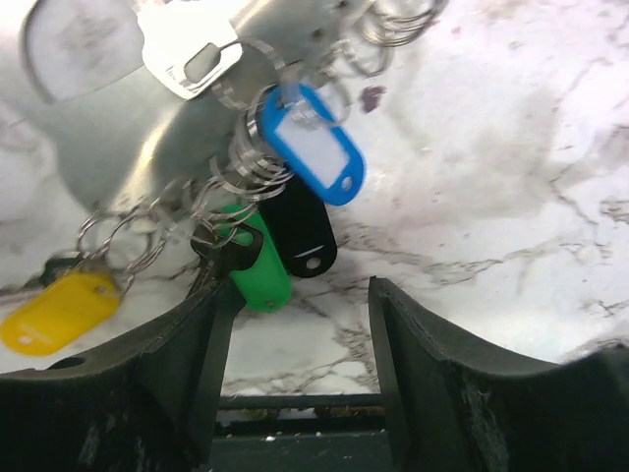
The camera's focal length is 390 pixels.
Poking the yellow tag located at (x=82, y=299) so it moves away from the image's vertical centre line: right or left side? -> right
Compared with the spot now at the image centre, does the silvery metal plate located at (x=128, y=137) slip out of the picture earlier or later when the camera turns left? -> later
